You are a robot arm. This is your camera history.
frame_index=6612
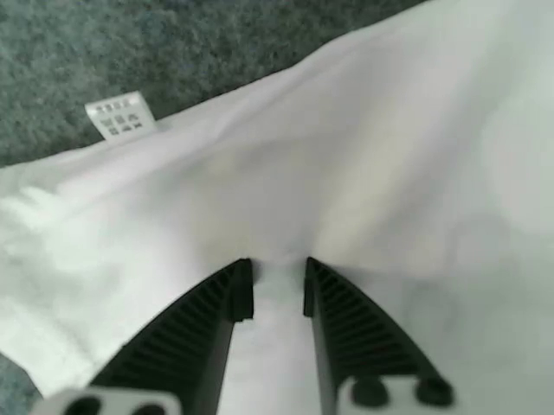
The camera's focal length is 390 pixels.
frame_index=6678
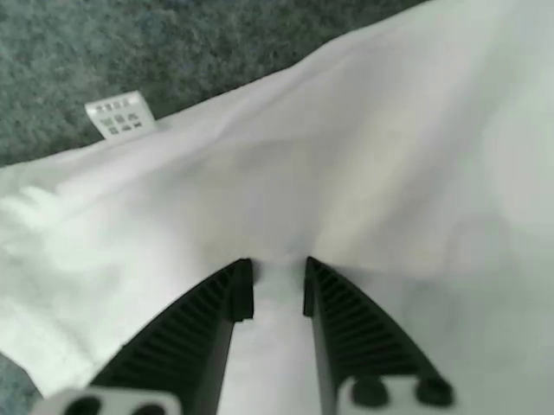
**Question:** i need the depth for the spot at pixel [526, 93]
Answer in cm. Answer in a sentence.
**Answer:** It's 13.3 centimeters away.

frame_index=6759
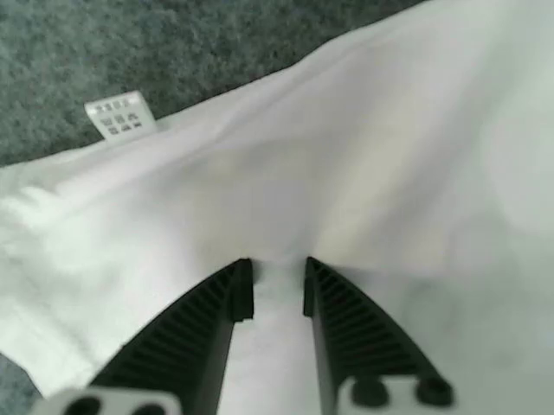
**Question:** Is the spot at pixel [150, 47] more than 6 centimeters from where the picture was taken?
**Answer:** Yep

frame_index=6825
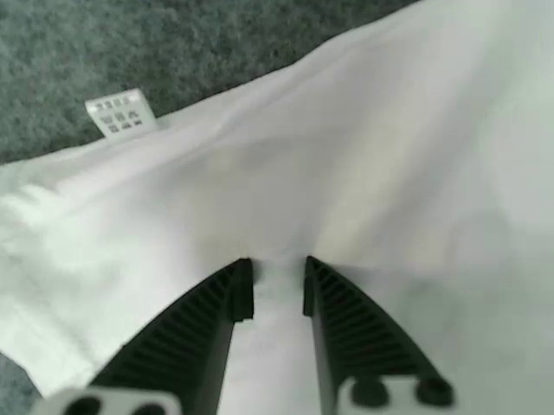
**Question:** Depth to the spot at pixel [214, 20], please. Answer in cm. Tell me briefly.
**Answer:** Depth: 13.8 centimeters.

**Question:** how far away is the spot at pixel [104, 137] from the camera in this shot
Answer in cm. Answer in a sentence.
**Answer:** I'd estimate 14.5 centimeters.

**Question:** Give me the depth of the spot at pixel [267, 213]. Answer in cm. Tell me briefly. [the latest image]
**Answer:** Roughly 14.6 centimeters from the viewpoint.

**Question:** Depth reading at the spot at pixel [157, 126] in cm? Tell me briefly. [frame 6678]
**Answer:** Somewhere near 13.8 centimeters.

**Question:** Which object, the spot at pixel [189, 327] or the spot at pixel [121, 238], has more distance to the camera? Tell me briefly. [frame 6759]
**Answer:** Probably the spot at pixel [121, 238].

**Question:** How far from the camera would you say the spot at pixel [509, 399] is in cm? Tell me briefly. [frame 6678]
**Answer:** Depth: 14.2 centimeters.

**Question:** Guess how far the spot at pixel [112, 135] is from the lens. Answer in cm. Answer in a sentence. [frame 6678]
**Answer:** The spot at pixel [112, 135] sits about 13.9 centimeters away.

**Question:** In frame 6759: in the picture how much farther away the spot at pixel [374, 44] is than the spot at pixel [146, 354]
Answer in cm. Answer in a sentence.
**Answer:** The gap is 4.9 centimeters.

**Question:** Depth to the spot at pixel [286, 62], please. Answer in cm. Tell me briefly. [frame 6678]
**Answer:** About 14.1 centimeters from the camera.

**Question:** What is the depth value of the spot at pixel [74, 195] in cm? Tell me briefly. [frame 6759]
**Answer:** Depth: 14.2 centimeters.

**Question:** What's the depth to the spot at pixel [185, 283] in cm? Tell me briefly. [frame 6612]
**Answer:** Looks like 15.0 centimeters.

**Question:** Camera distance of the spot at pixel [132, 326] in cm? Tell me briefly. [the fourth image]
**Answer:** 15.1 centimeters or so.

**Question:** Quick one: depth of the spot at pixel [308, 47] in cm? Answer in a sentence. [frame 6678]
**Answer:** That's 13.9 centimeters.

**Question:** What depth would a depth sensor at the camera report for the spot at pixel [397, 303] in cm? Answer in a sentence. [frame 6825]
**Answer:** The depth is 14.9 centimeters.

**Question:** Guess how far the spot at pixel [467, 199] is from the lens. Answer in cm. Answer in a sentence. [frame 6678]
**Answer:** Its depth is about 14.3 centimeters.

